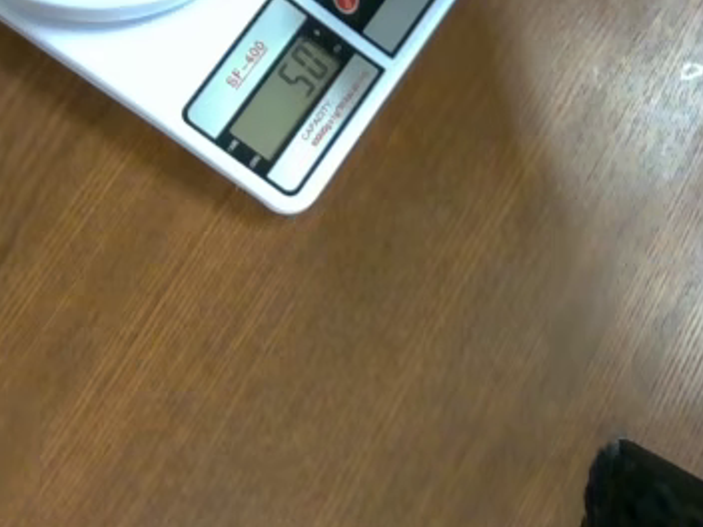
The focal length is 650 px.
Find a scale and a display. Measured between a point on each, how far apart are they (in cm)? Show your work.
Scale: pixel (244, 10), depth ≈ 26.3 cm
Display: pixel (306, 68), depth ≈ 26.5 cm
Difference in the image plane ≈ 3.4 cm
Depth difference = 26.5 - 26.3 = 0.2 cm
Distance = √(difference in the image plane² + depth difference²) = √(3.4² + 0.2²) = 3.4 cm
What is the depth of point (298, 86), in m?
0.26
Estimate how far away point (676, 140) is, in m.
0.29
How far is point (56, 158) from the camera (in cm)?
27.1
